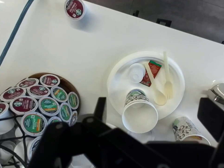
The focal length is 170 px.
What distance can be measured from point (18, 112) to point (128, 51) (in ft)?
0.987

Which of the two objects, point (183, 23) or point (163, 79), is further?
point (183, 23)

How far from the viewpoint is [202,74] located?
0.483 metres

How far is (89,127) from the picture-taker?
109 millimetres

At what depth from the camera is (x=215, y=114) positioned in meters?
0.129

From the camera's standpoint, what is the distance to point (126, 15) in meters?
0.441

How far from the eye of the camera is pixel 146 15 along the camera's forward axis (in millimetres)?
1226

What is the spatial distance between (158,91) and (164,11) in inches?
36.14

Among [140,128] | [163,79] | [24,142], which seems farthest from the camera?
[163,79]

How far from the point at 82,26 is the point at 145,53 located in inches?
7.19

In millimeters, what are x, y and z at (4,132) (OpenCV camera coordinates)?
(-194, 89, 320)

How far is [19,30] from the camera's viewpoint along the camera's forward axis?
0.475 m

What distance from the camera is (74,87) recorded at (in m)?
0.523

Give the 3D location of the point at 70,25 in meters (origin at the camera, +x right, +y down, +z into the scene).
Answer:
(-0.109, -0.156, 0.460)

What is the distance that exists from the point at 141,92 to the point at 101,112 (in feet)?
1.190

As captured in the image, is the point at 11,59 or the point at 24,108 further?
the point at 11,59

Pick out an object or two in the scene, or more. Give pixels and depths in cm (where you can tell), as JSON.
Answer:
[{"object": "pale spoon", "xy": [160, 97], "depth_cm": 50.8}, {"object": "round white plate", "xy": [118, 93], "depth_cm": 51.8}, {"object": "small white container", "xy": [137, 72], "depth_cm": 47.4}, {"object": "red packet", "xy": [156, 69], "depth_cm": 47.7}, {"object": "pale fork", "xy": [168, 87], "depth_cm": 49.4}, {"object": "wire pod holder", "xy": [69, 87]}]

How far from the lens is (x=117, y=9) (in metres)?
1.233
